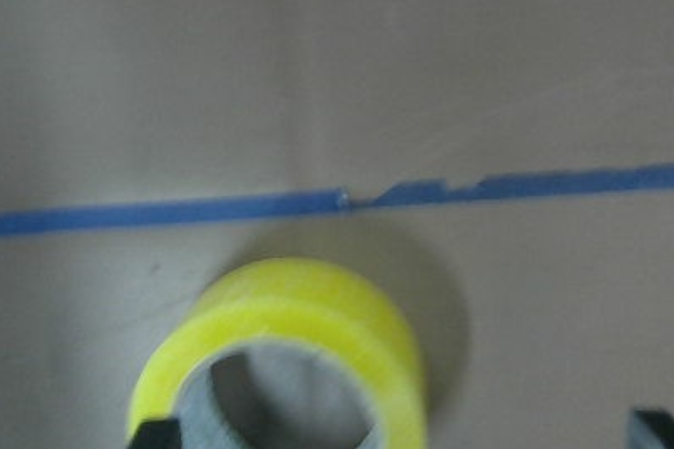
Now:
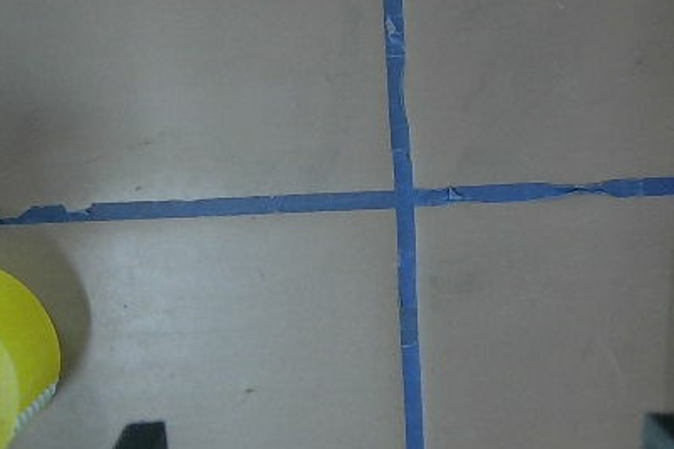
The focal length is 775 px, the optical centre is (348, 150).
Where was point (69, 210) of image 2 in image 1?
[452, 185]
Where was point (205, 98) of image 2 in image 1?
[660, 21]
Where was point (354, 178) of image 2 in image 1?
out of view
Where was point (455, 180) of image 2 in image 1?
out of view
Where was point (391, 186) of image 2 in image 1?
out of view
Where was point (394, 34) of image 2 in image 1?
out of view
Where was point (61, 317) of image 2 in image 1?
[430, 337]
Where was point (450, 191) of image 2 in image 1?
out of view
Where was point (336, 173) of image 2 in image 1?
out of view
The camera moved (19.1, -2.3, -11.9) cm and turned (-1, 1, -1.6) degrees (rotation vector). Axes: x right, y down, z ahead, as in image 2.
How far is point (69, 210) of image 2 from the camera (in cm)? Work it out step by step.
Same point in image 1: (452, 185)
Lens distortion: small
With the camera's turn undone = (452, 185) rotated by (1, -1, 1.6) degrees = (437, 174)
Disparity in x = 437 - 69 = 368 px
Pixels from centre = 437 - 348 = 89 px
Depth = (focal length * move right - pixels from centre * move ahead) / disparity = (775 * 19.1 - 89 * (-11.9)) / 368 = (14802.5 - (-1059.1)) / 368 = 15861.6 / 368 = 43.1 cm
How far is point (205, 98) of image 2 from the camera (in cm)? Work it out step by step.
Same point in image 1: (660, 21)
Lens distortion: small
With the camera's turn undone = (660, 21) rotated by (1, -1, 1.6) degrees = (649, 17)
Disparity in x = 649 - 205 = 444 px
Pixels from centre = 649 - 348 = 301 px
Depth = (focal length * move right - pixels from centre * move ahead) / disparity = (775 * 19.1 - 301 * (-11.9)) / 444 = (14802.5 - (-3581.9)) / 444 = 18384.4 / 444 = 41.4 cm
